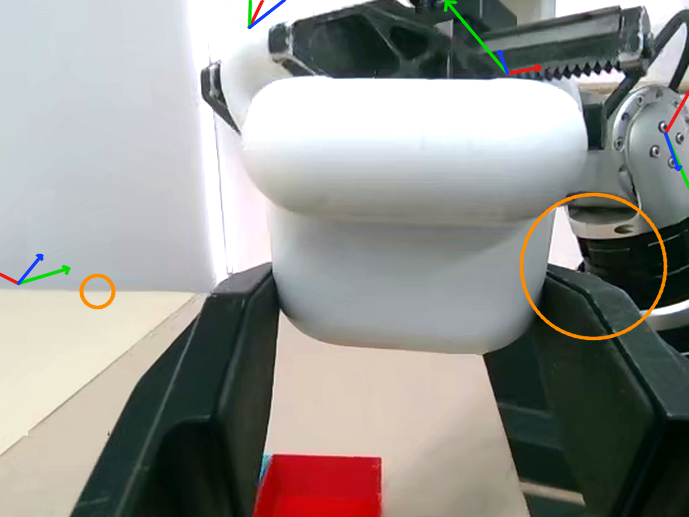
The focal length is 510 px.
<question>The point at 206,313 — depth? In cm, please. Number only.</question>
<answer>7.7</answer>
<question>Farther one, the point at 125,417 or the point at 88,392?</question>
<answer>point at 88,392</answer>
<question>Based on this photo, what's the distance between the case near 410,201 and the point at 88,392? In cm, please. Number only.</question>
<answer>48.4</answer>
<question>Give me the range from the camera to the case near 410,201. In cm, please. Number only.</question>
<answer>7.3</answer>
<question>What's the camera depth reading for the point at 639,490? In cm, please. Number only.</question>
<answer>6.3</answer>
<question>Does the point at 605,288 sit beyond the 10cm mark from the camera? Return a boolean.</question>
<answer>false</answer>
